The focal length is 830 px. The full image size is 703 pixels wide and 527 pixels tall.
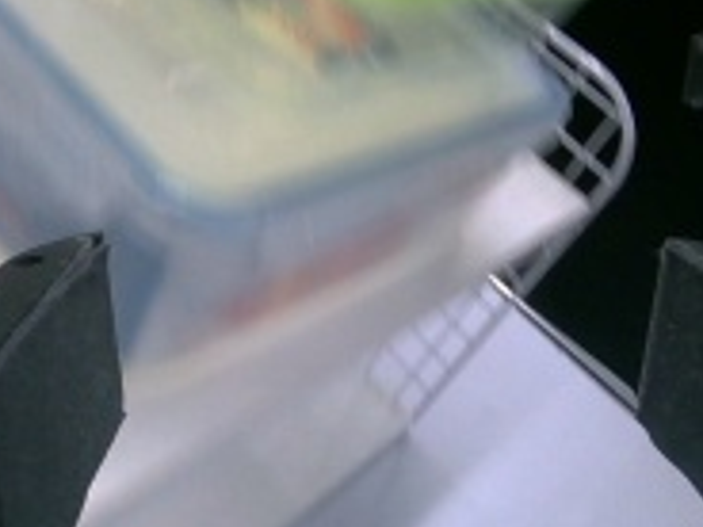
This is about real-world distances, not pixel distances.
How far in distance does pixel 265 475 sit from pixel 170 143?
297 millimetres

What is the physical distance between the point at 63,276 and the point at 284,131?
0.399 feet

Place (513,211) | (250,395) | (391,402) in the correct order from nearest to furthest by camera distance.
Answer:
1. (250,395)
2. (513,211)
3. (391,402)

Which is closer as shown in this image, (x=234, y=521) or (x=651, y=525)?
(x=234, y=521)

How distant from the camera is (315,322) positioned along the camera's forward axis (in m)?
0.27

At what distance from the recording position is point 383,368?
0.56 meters

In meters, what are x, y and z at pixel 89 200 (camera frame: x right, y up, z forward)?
(-0.061, 0.015, 0.194)

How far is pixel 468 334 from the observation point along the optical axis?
638 millimetres

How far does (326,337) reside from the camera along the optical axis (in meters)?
0.27

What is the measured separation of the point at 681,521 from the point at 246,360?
47.3cm

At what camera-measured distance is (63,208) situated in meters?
0.20

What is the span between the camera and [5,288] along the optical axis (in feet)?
0.30

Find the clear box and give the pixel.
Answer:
[242, 120]

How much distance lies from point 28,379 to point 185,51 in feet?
0.49

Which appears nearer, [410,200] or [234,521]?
[410,200]

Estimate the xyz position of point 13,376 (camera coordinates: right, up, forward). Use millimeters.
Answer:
(-32, -11, 78)

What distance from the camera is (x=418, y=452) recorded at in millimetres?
529

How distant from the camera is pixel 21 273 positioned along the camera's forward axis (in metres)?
0.10
